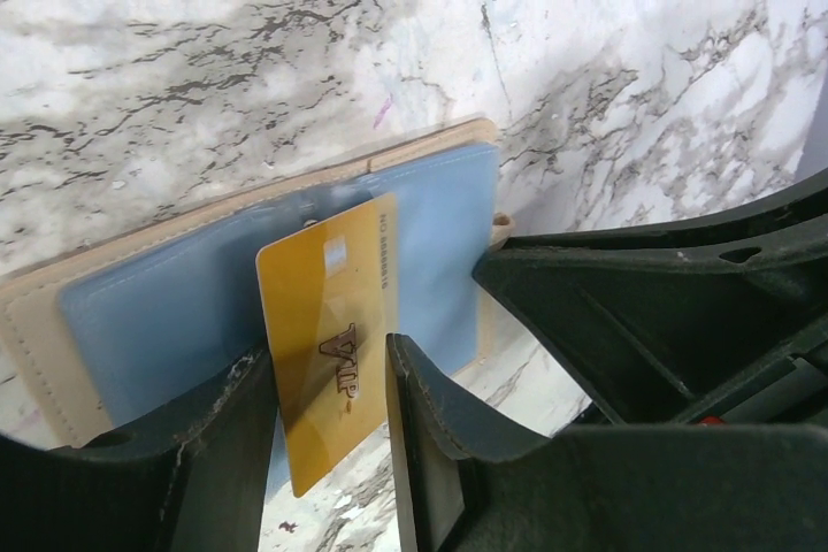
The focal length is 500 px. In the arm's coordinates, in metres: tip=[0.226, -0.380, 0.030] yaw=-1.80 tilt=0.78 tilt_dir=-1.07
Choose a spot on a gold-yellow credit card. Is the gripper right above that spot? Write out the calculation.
Gold-yellow credit card: at (328, 267)
Spot straight below the gripper: (334, 345)
Gap right in the picture ≈ -0.003 m
Gap up in the picture ≈ 0.026 m
Picture right, in the arm's axes = (cos(yaw), sin(yaw)) = (cos(-1.80), sin(-1.80)) = (-0.227, -0.974)
Picture up, in the arm's axes = (-sin(yaw), cos(yaw)) = (0.974, -0.227)
Move = gap right × picture right + gap up × picture up = -0.003 × (-0.227, -0.974) + 0.026 × (0.974, -0.227) = (0.026, -0.003) m
New position = tip + move = (0.226, -0.380) + (0.026, -0.003) = (0.252, -0.383) m
Distance to move = √(0.026² + (-0.003)²) = 0.026 m
Lined up (within 0.02 m)? 0.026 ≥ 0.02, so no
